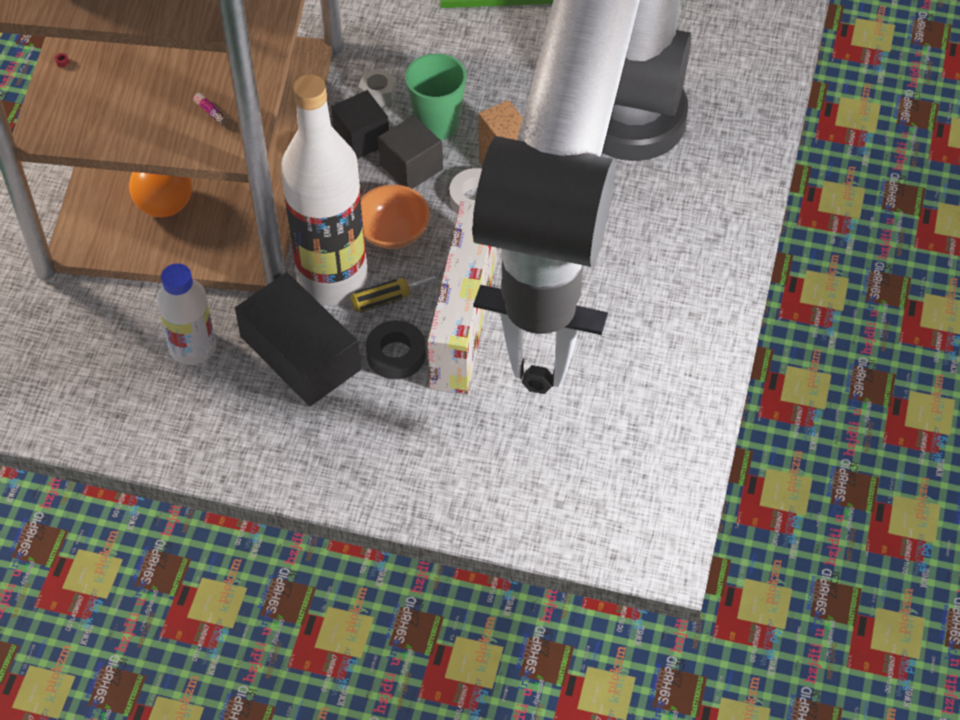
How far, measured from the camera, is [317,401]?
1941mm

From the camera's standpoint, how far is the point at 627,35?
161.1cm

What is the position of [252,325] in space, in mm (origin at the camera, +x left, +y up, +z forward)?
(232, 35, 1930)

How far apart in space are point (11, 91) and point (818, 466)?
5.151 ft

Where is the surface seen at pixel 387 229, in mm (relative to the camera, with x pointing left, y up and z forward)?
(101, 142, 2061)

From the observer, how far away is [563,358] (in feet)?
5.706

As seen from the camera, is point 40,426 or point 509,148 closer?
point 509,148

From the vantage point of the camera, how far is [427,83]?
212.6 centimetres

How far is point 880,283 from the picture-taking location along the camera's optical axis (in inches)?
123.42

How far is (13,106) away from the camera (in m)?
3.364

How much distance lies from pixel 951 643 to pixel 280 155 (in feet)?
4.256

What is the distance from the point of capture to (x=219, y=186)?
6.835 ft

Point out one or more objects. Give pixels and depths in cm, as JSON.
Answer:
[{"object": "block", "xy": [411, 152], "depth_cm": 206.1}, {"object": "cube", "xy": [360, 122], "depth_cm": 209.0}]

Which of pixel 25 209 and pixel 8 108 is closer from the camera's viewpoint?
pixel 25 209

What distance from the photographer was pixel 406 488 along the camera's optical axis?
6.182ft

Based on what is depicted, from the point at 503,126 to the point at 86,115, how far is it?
44.2 centimetres

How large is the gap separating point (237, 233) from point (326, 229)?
0.181 meters

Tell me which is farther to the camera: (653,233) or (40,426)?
(653,233)
